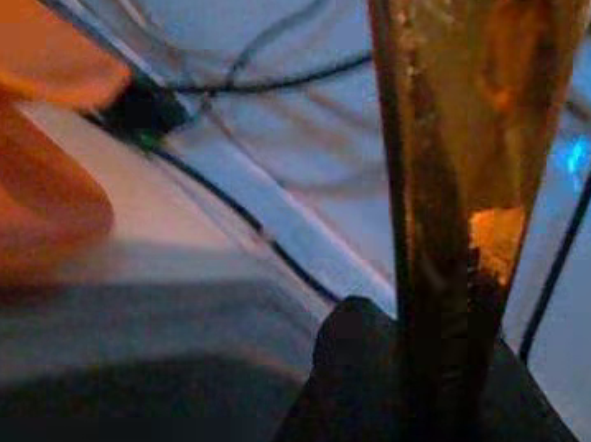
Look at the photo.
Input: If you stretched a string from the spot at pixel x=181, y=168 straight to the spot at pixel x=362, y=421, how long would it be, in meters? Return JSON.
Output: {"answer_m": 0.378}
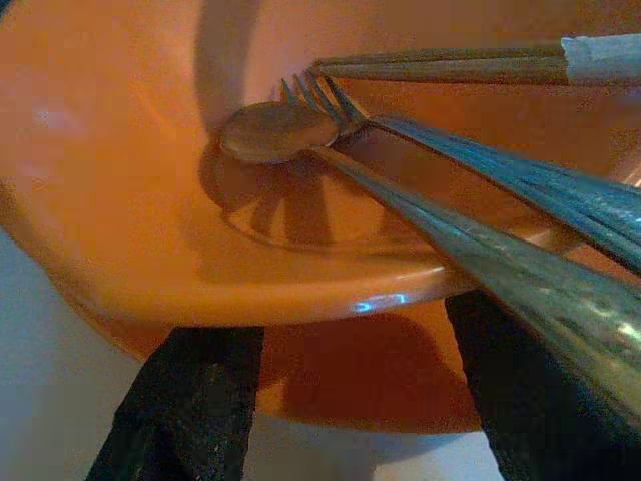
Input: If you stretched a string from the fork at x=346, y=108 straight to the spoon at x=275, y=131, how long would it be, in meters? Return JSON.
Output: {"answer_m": 0.026}
